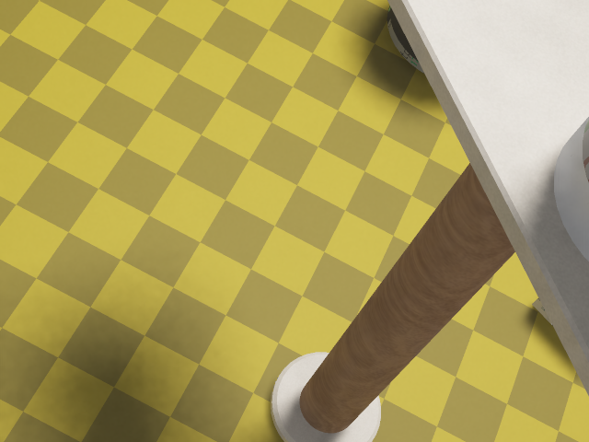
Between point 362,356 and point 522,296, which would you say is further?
point 522,296

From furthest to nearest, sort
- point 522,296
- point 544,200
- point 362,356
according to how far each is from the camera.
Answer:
point 522,296, point 362,356, point 544,200

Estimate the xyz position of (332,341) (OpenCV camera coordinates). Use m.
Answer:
(0.020, 0.064, 0.518)

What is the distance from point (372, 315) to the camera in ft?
1.269

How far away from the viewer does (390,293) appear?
368 mm

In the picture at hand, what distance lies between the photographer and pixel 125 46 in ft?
1.895

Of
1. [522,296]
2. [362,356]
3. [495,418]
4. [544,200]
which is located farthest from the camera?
[522,296]

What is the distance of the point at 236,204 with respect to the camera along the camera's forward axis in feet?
1.783

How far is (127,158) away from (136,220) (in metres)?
0.039

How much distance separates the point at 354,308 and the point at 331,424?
78mm

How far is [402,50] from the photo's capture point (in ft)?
2.020

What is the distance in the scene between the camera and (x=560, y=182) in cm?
24.2

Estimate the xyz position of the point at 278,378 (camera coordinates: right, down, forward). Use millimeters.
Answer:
(-8, 80, 493)

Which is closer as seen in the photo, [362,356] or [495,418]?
[362,356]

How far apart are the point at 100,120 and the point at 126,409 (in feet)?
0.552

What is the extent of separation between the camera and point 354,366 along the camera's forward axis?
1.366 feet

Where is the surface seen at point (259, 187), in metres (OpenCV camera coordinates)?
(-0.020, -0.019, 0.553)

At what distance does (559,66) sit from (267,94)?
0.334m

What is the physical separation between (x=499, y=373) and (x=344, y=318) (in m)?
0.090

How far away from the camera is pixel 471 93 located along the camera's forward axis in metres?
0.253

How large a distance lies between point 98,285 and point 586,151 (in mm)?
323

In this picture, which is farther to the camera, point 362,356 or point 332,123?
point 332,123

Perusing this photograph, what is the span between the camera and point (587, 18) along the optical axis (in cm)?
27.7
